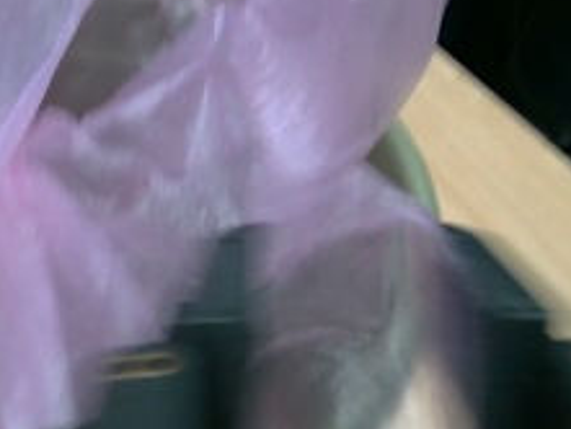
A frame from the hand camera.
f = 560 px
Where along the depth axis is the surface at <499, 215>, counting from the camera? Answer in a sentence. The estimated depth of the surface at <499, 215> from the camera is 46.2 cm.
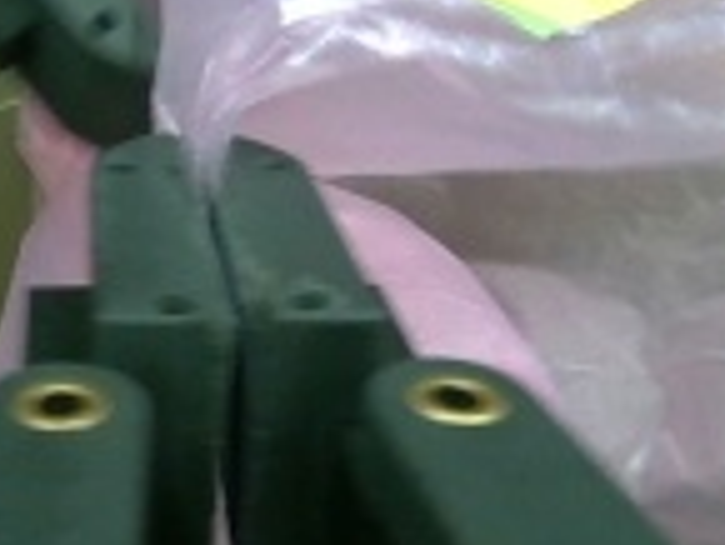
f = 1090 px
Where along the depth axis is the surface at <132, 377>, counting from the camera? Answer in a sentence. The estimated depth of the surface at <132, 377> from the camera is 7.6 cm.
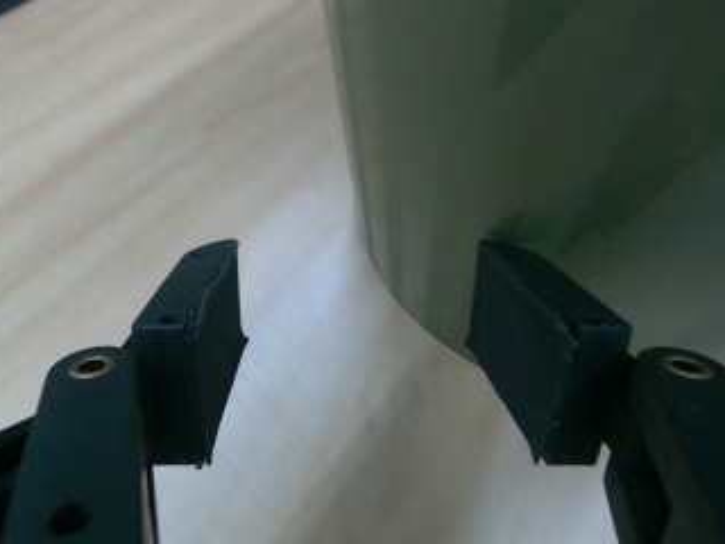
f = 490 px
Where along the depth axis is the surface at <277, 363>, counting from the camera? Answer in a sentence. The estimated depth of the surface at <277, 363> from the camera is 15.9 cm.
